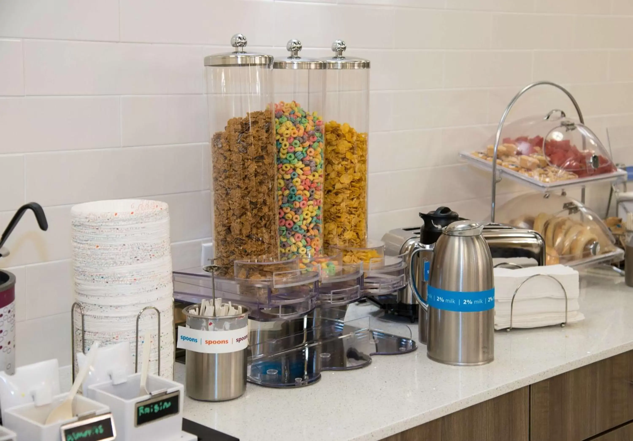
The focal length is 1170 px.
[request] How far is the toaster from where the picture was taken? Answer in feet. No need to be exact.
[reply] 9 ft
[request] Does the clear plastic cereal canister seen at 242,155 appear closer to the camera than the pastry tray seen at 543,184 in this picture?
[reply] yes
[request] What's the camera's distance to the spot at pixel 423,258? Answer in feet. No need to be exact.
[reply] 8 ft
